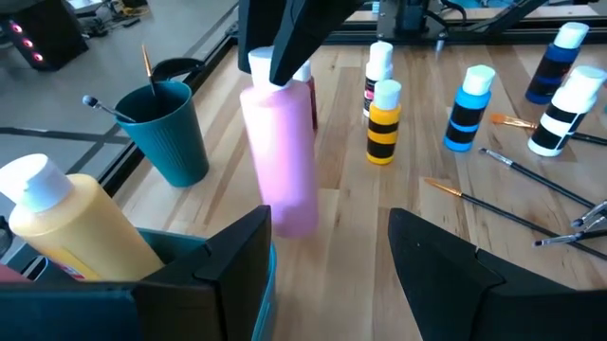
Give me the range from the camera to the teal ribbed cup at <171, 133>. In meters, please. 0.312m.
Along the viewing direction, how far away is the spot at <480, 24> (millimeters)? 556mm.
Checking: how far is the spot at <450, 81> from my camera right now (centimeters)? 48.5cm.
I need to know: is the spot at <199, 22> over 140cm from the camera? Yes.
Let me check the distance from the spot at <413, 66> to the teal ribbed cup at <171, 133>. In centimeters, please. 41.3cm.
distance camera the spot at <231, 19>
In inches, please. 130.3in.
